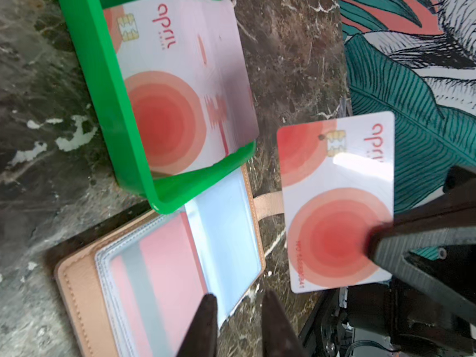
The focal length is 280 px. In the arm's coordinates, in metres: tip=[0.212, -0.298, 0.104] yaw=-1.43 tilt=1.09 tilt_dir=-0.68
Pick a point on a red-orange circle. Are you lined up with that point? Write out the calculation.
Red-orange circle: pixel (334, 222)
Where the gripper would land, going straight down: (112, 273)
Error right in the picture ≈ 0.052 m
Error up in the picture ≈ 0.024 m
Picture right, in the arm's axes = (cos(yaw), sin(yaw)) = (cos(-1.43), sin(-1.43)) = (0.140, -0.990)
Picture up, in the arm's axes = (-sin(yaw), cos(yaw)) = (0.990, 0.140)
Move = error right × picture right + error up × picture up = 0.052 × (0.140, -0.990) + 0.024 × (0.990, 0.140) = (0.031, -0.048) m
New position = tip + move = (0.212, -0.298) + (0.031, -0.048) = (0.243, -0.346) m
Length of the move = √(0.031² + (-0.048)²) = 0.057 m
Lined up (within 0.02 m)? 0.057 ≥ 0.02, so no
